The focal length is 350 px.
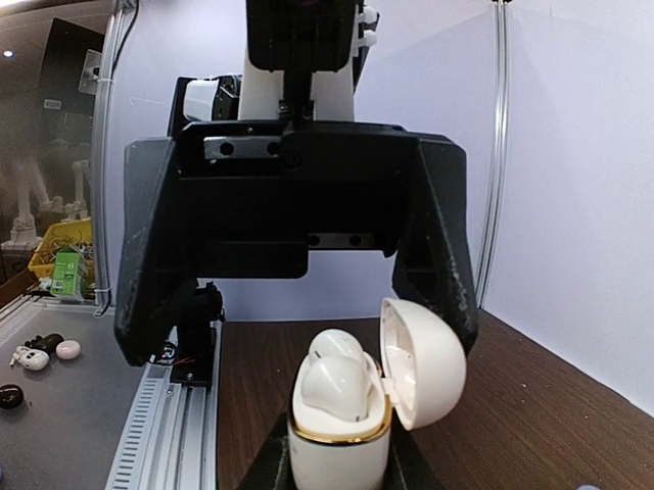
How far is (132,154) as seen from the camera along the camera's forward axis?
104 millimetres

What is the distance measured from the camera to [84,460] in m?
0.28

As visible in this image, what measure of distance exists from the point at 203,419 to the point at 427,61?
0.90 meters

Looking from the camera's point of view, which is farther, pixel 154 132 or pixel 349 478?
pixel 154 132

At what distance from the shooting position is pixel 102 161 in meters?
0.64

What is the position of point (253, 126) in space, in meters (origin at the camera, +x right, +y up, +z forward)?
(-0.031, 0.047, 0.133)

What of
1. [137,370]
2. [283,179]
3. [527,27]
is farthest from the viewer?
[527,27]

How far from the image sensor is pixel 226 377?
1.728ft

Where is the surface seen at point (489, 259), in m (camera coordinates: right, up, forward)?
(0.463, -0.051, 0.944)

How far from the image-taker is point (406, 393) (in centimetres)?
7.2

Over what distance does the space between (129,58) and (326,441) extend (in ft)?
2.77

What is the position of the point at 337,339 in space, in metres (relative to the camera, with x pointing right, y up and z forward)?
(0.002, -0.026, 0.089)

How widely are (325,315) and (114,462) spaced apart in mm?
590

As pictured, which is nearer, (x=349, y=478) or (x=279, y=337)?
(x=349, y=478)

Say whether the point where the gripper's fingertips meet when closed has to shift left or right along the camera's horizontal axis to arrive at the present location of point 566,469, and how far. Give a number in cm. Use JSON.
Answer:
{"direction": "right", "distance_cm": 31.5}

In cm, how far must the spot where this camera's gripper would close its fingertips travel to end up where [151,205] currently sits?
8.6

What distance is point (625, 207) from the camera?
0.52 m

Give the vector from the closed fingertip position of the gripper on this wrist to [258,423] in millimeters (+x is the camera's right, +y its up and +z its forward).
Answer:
(-103, -194, 334)

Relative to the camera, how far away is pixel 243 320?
0.79 metres

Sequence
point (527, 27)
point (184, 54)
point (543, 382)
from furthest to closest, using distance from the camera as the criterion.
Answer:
point (527, 27) → point (184, 54) → point (543, 382)

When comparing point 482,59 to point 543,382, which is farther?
point 482,59

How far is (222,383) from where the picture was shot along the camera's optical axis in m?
0.51

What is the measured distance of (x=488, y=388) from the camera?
1.760ft

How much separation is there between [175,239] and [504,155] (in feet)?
3.17

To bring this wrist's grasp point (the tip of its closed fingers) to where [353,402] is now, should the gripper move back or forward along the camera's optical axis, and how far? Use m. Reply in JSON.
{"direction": "back", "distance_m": 0.033}

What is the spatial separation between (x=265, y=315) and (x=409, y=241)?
2.330 ft

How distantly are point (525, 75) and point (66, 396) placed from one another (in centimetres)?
121.7
